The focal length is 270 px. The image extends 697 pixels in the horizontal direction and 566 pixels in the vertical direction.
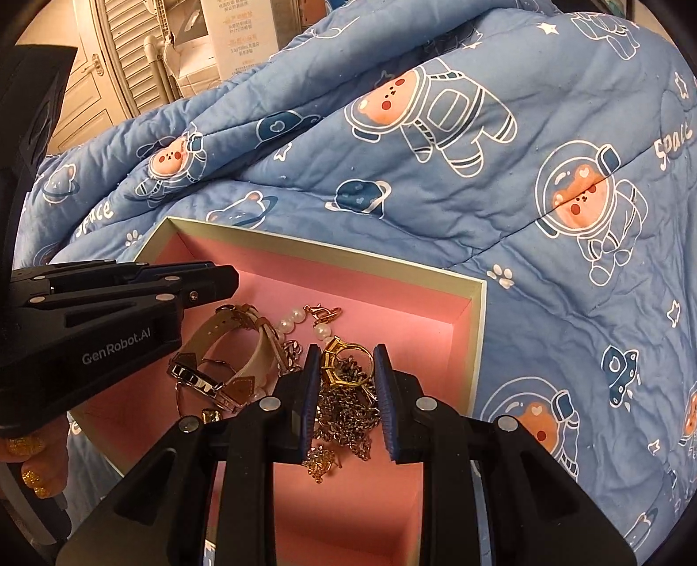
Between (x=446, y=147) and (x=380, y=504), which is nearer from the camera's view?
(x=380, y=504)

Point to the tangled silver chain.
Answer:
(347, 416)

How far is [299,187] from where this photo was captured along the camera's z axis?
22.1cm

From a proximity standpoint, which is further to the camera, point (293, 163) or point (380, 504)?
point (293, 163)

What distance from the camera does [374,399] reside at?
0.425 feet

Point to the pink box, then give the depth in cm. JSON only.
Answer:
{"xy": [477, 315], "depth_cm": 11.1}

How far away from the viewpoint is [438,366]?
143 mm

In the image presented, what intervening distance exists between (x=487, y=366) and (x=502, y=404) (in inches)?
0.98

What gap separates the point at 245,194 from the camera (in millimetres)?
219

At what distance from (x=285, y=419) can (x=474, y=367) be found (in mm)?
73

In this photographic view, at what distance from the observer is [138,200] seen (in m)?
0.20

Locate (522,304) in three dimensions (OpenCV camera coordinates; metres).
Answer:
(0.116, 0.015, 0.155)

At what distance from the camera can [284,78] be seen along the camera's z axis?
6.43 inches

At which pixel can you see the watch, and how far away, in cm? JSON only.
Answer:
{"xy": [223, 363], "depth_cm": 14.7}

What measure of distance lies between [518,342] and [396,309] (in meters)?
0.08

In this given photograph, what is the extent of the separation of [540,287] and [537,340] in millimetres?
38

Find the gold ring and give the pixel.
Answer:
(347,366)

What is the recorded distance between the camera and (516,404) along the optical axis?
0.12 m

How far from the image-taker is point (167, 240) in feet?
0.52

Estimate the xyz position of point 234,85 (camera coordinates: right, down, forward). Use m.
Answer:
(-0.116, -0.202, 0.206)

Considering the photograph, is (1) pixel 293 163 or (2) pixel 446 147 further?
(1) pixel 293 163
